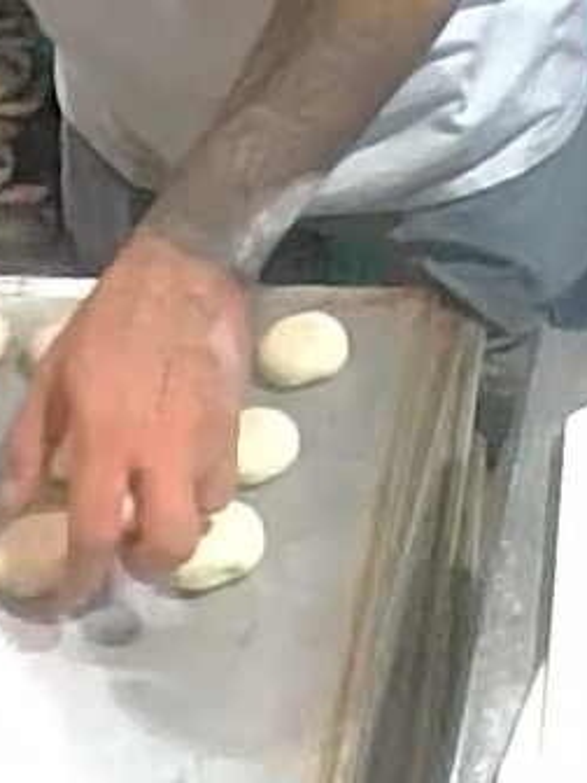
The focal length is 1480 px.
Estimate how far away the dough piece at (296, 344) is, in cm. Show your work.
Edges: (256, 349), (350, 349)
True size ≈ 5.3 cm
Size in the image = 350 - 256 = 94 px
Depth = focal length * true size / size in the image = 1480 * 5.3 / 94 = 83.4 cm
